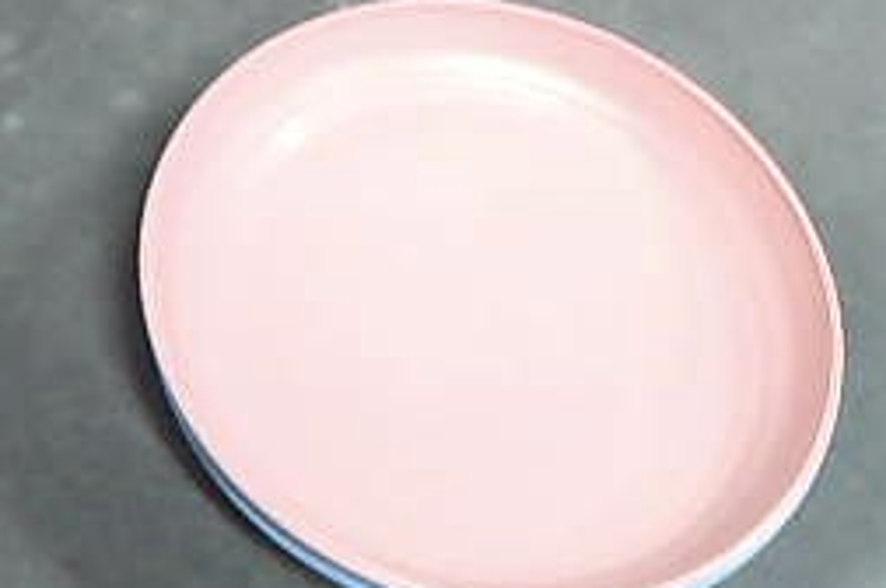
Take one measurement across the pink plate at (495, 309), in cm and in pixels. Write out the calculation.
Actual size ~ 20.3 cm
Edge pixels: (147, 196), (832, 424)
Size in the image = sqrt((832 - 147)**2 + (424 - 196)**2) = 722 px
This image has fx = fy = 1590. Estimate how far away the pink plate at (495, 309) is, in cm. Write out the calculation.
Depth = focal length * actual size / size in the image = 1590 * 20.3 / 722 = 44.7 cm
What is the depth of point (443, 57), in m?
0.513
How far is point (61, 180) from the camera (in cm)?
47.4
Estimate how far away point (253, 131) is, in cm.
47.2
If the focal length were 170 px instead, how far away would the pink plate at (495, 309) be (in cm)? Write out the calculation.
Depth = focal length * actual size / size in the image = 170 * 20.3 / 722 = 4.8 cm
